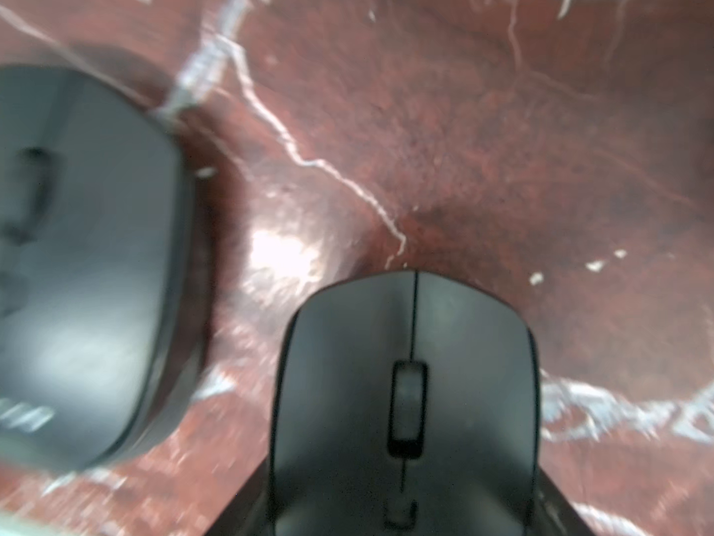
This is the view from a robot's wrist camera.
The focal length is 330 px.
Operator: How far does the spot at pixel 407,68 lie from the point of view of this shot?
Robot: 8 cm
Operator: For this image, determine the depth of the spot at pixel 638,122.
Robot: 7 cm
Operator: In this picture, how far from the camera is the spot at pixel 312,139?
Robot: 8 cm
